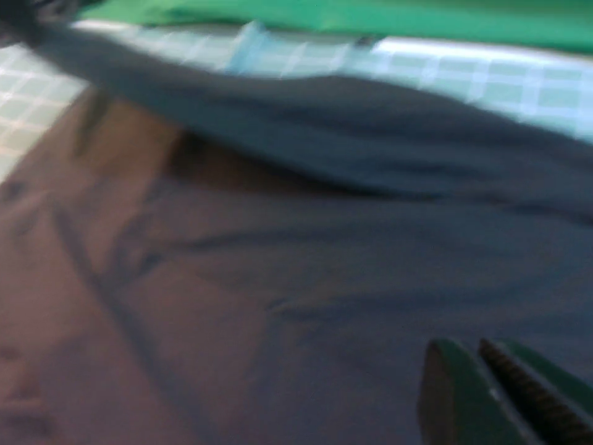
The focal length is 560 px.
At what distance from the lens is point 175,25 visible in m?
0.70

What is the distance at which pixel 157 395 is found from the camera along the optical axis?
0.38 meters

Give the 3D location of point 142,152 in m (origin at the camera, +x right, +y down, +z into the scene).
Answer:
(-0.150, -0.068, 0.542)

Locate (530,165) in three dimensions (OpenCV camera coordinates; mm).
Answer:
(191, -47, 472)

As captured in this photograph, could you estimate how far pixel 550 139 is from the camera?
0.48 m

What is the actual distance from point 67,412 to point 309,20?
481 mm

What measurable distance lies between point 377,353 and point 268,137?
24.0 centimetres

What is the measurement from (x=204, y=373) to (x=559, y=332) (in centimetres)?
24.2

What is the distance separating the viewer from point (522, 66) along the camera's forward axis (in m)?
0.57

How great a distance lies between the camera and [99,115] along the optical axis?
1.950ft

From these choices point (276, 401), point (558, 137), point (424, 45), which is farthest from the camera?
point (424, 45)

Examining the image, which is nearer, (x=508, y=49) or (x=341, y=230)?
(x=341, y=230)

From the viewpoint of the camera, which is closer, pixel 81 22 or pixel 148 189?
pixel 148 189

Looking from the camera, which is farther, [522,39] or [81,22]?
[81,22]

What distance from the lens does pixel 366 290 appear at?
1.360 ft

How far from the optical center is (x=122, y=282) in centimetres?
44.6

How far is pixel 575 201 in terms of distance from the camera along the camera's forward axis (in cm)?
44.0

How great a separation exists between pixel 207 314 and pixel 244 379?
0.06 metres

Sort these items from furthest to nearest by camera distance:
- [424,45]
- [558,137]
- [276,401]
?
[424,45] > [558,137] > [276,401]

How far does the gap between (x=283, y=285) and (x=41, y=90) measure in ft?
1.40

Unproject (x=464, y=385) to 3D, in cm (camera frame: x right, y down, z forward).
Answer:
(2.4, 2.4, 8.3)

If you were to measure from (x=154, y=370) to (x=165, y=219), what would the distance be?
0.14 m

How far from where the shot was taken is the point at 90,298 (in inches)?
17.13
